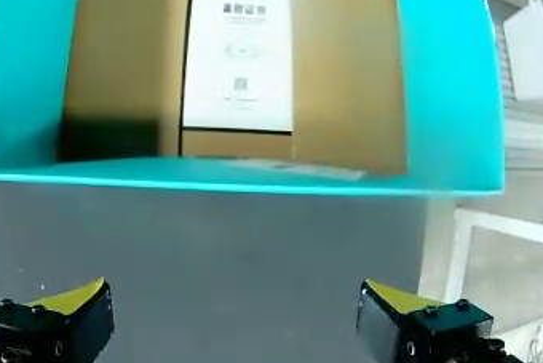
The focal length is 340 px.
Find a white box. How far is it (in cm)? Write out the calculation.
Position in the image: (238, 85)
Edge pixels: (188, 56), (292, 61)
Apparent size = √((292 - 188)² + (61 - 56)²) = 104 px
Actual size ≈ 11.1 cm
Distance = focal length × actual size / apparent size = 340 × 11.1 / 104 = 36.3 cm
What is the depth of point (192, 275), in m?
0.351
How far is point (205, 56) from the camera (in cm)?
34.5
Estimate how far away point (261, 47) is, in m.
0.346
